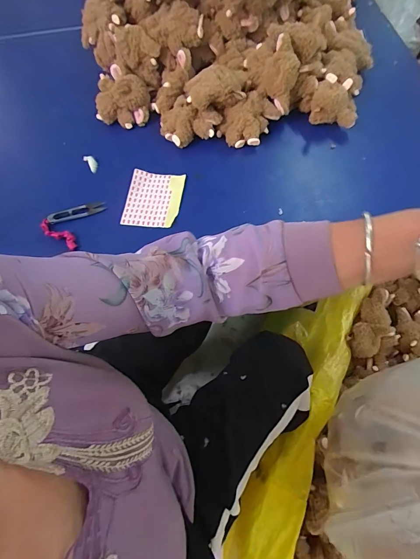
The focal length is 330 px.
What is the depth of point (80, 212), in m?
0.58
